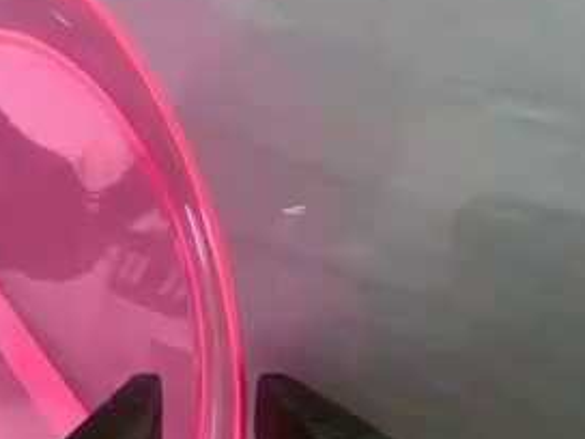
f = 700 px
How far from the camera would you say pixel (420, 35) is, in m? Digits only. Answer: 0.079
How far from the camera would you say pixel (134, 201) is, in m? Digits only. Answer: 0.113
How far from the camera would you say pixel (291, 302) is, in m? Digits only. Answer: 0.091
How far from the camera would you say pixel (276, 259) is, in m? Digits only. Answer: 0.092
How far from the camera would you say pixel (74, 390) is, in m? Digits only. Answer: 0.125
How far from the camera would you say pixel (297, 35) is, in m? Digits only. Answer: 0.087
